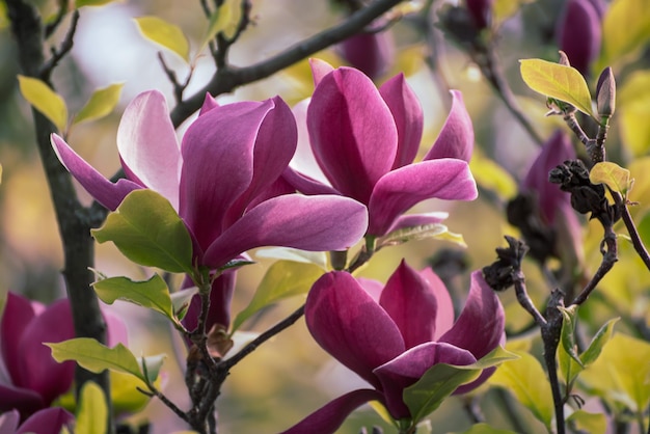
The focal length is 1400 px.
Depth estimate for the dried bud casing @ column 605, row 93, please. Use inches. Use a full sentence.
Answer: In camera coordinates, the dried bud casing @ column 605, row 93 has a depth of 24.6 in.
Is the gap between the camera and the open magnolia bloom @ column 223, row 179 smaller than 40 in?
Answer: yep
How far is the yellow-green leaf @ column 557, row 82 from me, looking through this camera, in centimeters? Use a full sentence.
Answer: The depth of the yellow-green leaf @ column 557, row 82 is 64.1 cm.
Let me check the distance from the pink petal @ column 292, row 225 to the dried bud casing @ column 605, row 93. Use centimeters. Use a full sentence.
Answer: A straight line from the pink petal @ column 292, row 225 to the dried bud casing @ column 605, row 93 would be 15.2 cm long.
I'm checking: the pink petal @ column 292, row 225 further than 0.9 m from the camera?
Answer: nope
